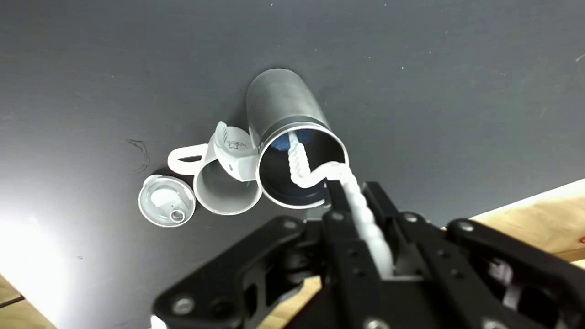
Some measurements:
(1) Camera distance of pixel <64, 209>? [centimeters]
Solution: around 53.8 cm
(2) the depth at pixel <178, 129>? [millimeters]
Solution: around 506 mm
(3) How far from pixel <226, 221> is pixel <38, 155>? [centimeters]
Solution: around 29.8 cm
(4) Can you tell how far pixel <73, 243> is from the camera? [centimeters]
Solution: around 56.7 cm
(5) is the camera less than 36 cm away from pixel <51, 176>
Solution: no
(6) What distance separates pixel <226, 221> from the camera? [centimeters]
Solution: around 59.3 cm
